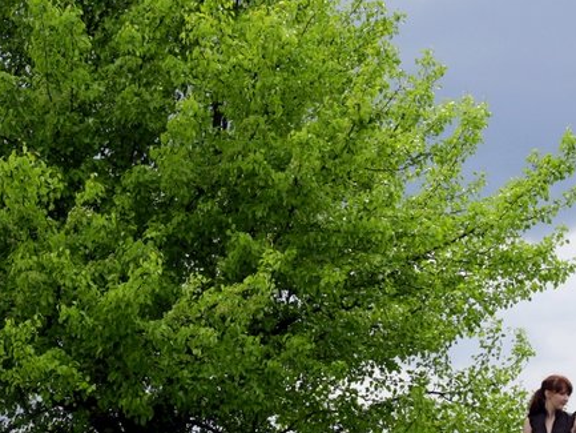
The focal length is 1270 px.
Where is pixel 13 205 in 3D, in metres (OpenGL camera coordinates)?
(-3.10, 0.12, -14.51)

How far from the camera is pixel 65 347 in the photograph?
49.2 feet

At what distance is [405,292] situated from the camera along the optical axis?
1615 cm

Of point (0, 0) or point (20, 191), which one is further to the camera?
point (0, 0)

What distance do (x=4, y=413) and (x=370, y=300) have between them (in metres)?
5.24

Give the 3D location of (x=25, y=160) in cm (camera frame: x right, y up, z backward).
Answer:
(-295, 63, -1443)

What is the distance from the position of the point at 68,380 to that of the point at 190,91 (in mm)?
4078

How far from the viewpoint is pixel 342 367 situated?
48.9 feet

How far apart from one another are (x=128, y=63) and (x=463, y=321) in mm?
5422

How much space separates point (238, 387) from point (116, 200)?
2.63 m

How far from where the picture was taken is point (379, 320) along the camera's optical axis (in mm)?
15370

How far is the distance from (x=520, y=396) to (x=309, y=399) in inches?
113

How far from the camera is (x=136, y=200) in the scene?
15.9 meters

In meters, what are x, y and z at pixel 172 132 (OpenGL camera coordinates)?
(-1.37, 1.00, -15.13)

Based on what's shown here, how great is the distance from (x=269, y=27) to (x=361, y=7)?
157 inches

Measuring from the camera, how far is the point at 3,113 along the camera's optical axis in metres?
16.0

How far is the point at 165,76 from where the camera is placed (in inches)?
646

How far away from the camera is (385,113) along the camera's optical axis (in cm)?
1777

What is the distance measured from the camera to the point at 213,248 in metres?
16.2
